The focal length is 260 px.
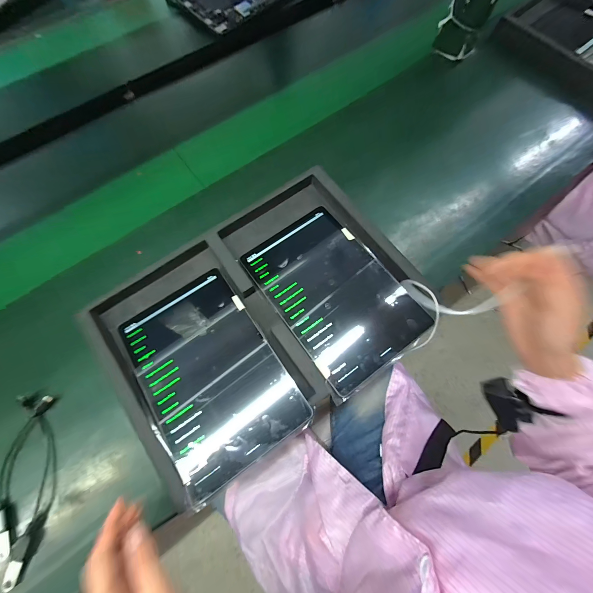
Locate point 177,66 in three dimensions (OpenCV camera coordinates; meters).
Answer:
(-0.259, -0.499, 0.566)

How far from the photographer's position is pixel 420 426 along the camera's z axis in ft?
1.590

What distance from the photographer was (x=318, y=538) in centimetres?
39.3

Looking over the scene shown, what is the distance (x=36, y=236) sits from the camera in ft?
1.394

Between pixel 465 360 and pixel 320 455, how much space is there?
89.3cm

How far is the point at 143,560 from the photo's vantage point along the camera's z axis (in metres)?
0.235

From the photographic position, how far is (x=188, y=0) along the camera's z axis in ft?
2.041

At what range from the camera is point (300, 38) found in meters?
1.377

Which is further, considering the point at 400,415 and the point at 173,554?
the point at 173,554

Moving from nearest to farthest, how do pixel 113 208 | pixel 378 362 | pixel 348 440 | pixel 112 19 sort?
pixel 378 362
pixel 113 208
pixel 348 440
pixel 112 19

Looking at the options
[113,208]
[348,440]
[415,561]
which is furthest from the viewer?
[348,440]

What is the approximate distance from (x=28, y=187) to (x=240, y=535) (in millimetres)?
899

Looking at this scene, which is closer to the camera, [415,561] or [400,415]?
[415,561]

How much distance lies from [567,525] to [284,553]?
41.0 centimetres

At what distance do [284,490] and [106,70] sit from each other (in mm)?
1171

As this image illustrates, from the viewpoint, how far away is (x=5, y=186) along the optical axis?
1.967ft

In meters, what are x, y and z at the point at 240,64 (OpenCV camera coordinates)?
(-0.193, -0.803, 0.901)

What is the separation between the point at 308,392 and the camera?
0.339m

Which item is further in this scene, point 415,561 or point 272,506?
point 272,506

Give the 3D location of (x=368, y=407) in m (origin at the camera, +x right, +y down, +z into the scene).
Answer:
(0.146, 0.225, 0.527)

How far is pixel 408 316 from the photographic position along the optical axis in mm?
357

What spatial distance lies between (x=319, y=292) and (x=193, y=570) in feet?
3.555

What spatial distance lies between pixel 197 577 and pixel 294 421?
3.194 ft
